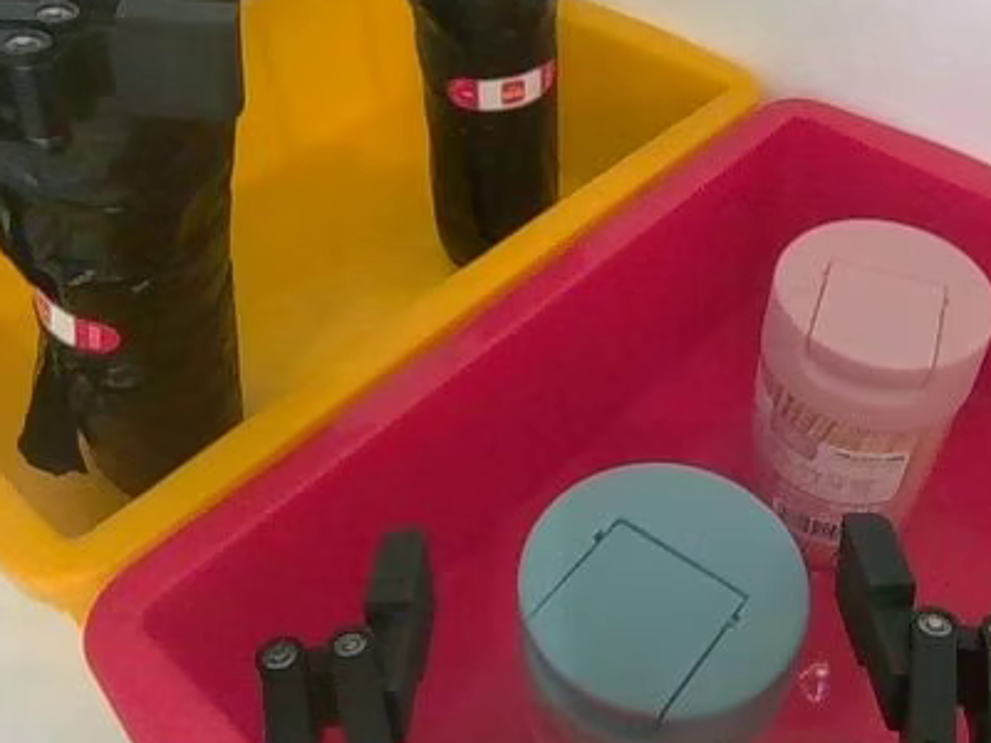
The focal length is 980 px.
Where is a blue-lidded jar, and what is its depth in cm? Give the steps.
Location: (655, 645)
Edge pixels: (521, 606), (808, 606)
Size in the image = 808 - 521 = 287 px
Actual size ≈ 4.5 cm
Distance from the camera = focal length * actual size / size in the image = 980 * 4.5 / 287 = 15.4 cm
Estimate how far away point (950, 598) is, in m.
0.245
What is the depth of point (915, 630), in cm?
14.4
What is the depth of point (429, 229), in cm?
34.1
